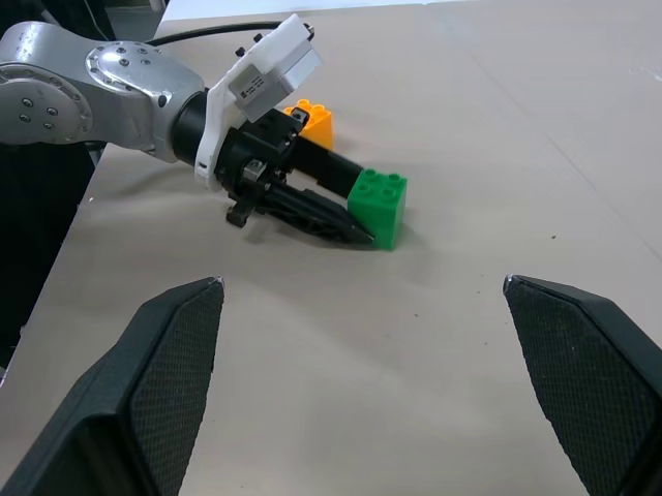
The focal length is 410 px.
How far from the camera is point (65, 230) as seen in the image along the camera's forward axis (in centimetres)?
29.8

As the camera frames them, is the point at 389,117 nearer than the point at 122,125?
No

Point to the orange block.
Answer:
(309, 123)

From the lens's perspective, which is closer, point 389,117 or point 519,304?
point 519,304

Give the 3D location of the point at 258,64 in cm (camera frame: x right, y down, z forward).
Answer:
(-3.3, -8.9, 19.8)

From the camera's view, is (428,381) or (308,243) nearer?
(428,381)

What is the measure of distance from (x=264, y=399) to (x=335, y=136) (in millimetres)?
230

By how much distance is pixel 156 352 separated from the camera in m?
0.065

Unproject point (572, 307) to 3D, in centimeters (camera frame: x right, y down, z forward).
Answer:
(4.6, 1.1, 7.6)

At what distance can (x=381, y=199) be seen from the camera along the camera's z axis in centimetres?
24.3

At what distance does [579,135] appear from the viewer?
347mm

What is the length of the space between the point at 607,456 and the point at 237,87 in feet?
0.671

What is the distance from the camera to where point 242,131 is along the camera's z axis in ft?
0.767

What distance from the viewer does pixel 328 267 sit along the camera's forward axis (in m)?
0.252

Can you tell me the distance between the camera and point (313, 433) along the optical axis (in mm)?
183

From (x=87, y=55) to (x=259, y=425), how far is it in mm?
224

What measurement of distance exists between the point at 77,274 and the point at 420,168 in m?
0.251

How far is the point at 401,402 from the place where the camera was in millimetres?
191
